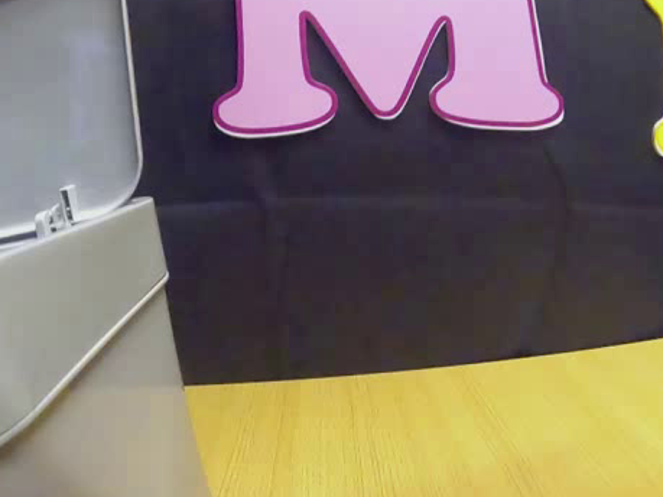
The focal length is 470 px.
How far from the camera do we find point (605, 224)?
0.492 m

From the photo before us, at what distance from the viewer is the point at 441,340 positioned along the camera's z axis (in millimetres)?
546

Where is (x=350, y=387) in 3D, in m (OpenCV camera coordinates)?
(0.024, 0.190, 0.534)

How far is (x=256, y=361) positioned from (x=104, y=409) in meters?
0.415

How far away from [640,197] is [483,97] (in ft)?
0.817

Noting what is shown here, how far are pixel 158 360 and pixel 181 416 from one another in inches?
1.80

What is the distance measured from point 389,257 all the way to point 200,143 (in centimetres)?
23.8

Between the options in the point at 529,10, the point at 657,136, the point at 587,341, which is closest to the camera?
the point at 529,10

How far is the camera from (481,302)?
0.527 metres

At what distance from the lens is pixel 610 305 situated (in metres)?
0.538

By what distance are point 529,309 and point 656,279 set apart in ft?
0.680

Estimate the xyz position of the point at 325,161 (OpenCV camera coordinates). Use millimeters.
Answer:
(-5, -98, 449)

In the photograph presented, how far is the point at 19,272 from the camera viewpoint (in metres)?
0.098

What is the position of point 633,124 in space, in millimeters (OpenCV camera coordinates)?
(351, -183, 446)

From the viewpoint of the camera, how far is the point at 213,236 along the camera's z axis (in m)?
0.471

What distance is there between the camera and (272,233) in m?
0.476

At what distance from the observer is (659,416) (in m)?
0.393

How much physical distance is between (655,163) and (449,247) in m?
0.300

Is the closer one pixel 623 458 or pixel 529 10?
pixel 623 458

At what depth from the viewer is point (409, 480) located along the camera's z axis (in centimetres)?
36.2

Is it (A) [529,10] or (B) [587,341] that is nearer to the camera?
(A) [529,10]

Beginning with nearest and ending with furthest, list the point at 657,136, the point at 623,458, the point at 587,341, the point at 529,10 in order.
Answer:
1. the point at 623,458
2. the point at 529,10
3. the point at 657,136
4. the point at 587,341

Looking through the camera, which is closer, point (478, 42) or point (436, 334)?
point (478, 42)
